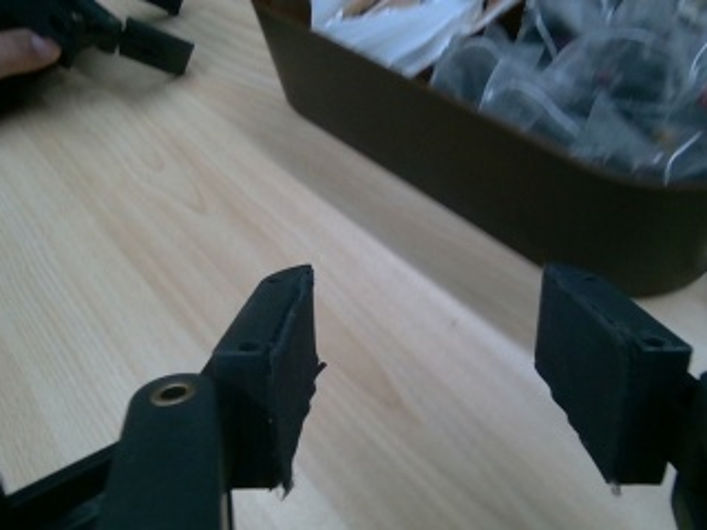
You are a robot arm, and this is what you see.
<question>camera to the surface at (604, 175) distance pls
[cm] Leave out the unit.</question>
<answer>13.7</answer>
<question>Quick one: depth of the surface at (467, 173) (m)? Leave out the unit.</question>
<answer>0.188</answer>
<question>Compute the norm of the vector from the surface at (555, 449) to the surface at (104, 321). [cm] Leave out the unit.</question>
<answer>19.1</answer>
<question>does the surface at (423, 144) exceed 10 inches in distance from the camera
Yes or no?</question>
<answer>no</answer>
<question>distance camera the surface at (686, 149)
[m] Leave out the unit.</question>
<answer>0.151</answer>
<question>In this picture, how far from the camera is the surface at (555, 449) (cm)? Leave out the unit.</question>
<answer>15.3</answer>
